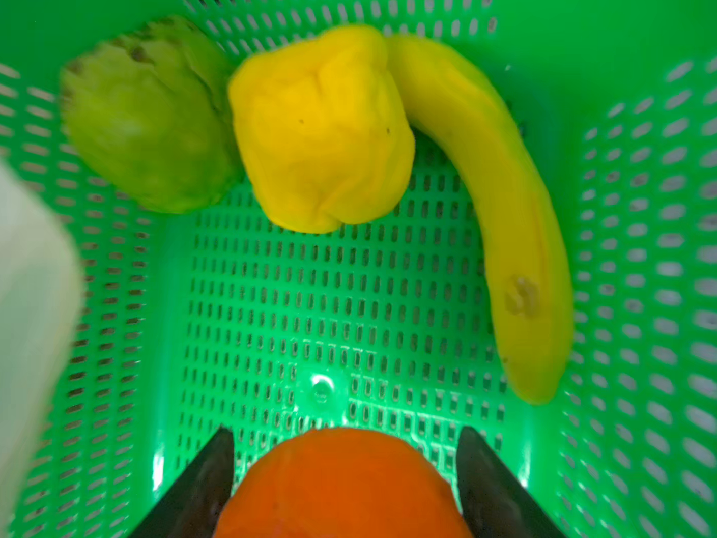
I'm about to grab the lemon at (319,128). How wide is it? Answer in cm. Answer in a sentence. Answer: The width across the lemon at (319,128) works out to 6.3 cm.
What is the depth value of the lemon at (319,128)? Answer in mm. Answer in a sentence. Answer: The camera sees the lemon at (319,128) at a depth of 114 mm.
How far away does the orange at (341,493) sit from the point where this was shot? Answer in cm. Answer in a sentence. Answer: The camera sees the orange at (341,493) at a depth of 6.6 cm.
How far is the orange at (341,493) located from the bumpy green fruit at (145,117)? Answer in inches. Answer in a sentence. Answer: The distance of the orange at (341,493) from the bumpy green fruit at (145,117) is about 5.7 in.
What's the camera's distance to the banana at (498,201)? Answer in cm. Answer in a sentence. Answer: Looking through the camera, the banana at (498,201) is about 13.5 cm away.
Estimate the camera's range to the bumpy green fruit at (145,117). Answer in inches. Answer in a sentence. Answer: The camera sees the bumpy green fruit at (145,117) at a depth of 5.5 in.
